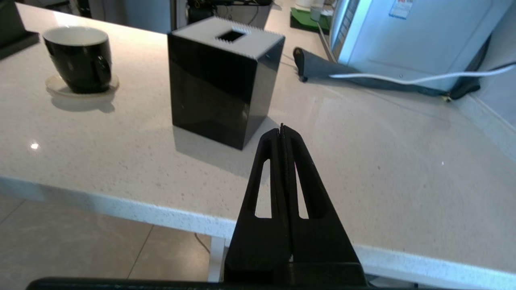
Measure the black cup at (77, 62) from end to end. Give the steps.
Real size ≈ 11.6 cm
Opposite edges: (74, 26), (80, 93)
Apparent size = sqrt((80 - 74)^2 + (93 - 26)^2) = 67 px
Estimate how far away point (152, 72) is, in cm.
54.2
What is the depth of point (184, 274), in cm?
112.4
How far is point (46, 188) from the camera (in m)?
0.311
